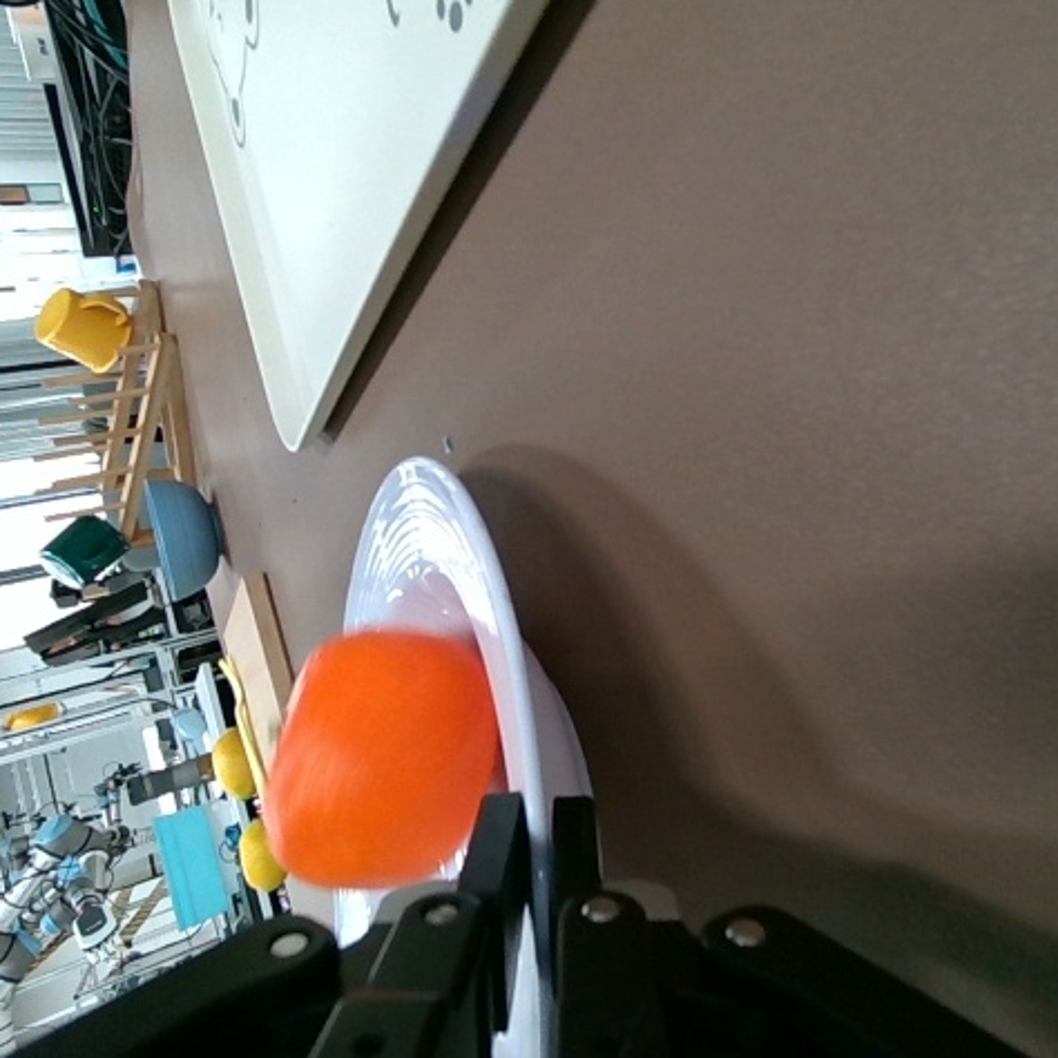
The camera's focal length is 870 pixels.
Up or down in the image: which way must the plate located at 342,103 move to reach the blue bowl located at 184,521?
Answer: down
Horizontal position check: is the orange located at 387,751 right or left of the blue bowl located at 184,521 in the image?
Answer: right
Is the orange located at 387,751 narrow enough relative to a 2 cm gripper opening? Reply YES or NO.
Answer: NO
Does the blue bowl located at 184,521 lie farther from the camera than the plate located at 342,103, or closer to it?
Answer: farther
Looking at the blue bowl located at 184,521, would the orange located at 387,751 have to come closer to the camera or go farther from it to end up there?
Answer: farther
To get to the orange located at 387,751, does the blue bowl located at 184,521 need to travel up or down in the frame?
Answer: down
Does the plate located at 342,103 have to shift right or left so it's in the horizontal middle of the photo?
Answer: right
